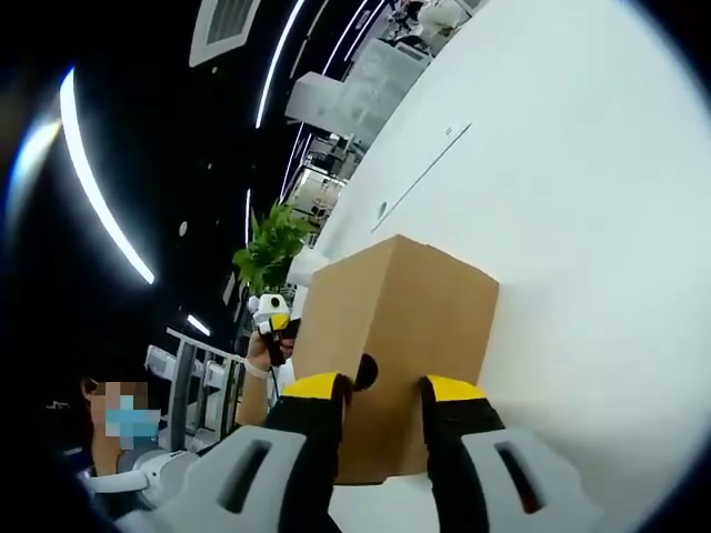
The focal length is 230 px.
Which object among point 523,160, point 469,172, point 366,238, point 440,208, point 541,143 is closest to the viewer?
point 541,143

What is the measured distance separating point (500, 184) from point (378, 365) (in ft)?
0.65

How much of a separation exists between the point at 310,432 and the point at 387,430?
0.199 ft

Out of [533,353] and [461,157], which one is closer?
[533,353]

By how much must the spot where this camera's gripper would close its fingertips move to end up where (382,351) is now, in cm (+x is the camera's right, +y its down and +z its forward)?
(-0.5, -1.5, -1.5)

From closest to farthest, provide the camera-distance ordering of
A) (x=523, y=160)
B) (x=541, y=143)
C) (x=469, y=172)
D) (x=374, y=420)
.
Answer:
1. (x=374, y=420)
2. (x=541, y=143)
3. (x=523, y=160)
4. (x=469, y=172)

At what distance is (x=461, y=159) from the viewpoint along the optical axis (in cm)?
26.5

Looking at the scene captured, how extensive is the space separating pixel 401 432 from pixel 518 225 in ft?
0.58

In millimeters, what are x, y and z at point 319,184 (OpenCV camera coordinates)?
(-1003, -1676, 4226)

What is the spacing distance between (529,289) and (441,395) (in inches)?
4.18

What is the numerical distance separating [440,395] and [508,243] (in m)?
0.14

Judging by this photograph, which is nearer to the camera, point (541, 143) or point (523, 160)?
point (541, 143)

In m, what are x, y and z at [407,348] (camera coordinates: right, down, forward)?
(0.019, 0.041, 0.118)

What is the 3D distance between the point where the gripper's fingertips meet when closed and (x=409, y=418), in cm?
3.4

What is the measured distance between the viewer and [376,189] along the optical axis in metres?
0.60

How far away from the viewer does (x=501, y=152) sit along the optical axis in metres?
0.20

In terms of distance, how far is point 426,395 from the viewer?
99 millimetres

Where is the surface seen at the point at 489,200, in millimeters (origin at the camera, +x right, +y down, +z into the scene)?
(118, -71, 203)

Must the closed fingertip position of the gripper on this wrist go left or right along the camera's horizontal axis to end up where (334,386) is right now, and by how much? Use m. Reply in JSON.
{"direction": "left", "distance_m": 0.028}

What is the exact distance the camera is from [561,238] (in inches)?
4.79

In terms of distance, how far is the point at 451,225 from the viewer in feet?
0.83

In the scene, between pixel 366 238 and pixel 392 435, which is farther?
pixel 366 238

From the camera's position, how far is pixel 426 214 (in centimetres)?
31.4

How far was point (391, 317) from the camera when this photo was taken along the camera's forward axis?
118 mm

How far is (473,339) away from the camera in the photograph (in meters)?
0.14

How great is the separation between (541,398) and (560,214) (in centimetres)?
12.8

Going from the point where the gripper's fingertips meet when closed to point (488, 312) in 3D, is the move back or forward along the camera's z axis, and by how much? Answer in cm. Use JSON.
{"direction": "forward", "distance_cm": 2.4}
